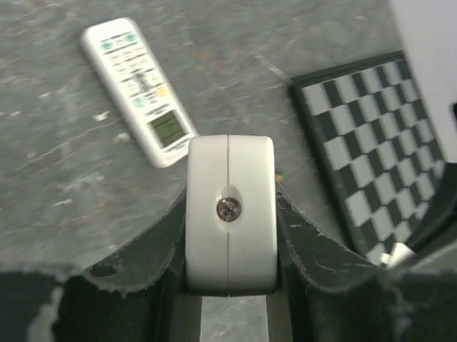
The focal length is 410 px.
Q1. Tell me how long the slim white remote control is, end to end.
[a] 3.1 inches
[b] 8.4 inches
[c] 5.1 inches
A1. [c] 5.1 inches

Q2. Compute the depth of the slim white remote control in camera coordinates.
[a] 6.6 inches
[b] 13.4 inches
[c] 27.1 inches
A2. [b] 13.4 inches

